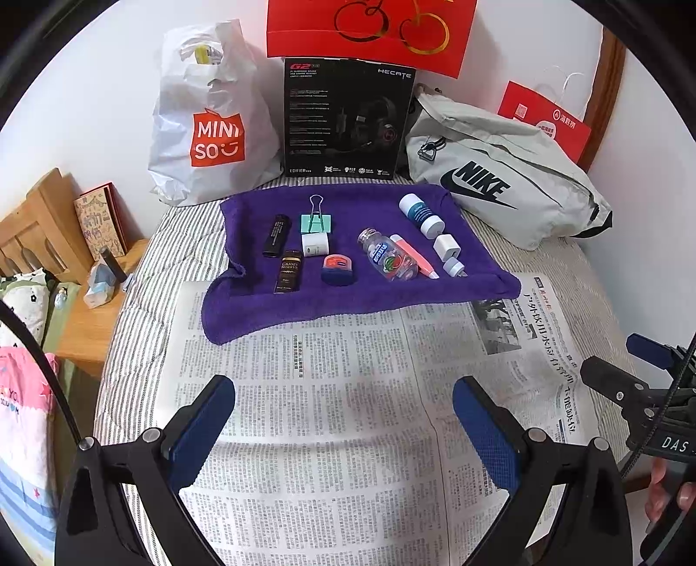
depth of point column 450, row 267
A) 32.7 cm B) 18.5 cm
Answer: A
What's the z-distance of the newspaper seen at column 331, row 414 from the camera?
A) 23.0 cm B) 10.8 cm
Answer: A
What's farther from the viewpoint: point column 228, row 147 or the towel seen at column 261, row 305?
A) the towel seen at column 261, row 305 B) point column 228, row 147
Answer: B
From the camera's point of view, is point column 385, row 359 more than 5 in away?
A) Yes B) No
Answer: A
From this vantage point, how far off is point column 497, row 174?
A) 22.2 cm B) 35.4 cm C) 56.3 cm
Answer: B
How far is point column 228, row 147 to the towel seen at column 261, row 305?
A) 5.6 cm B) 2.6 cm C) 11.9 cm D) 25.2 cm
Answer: D
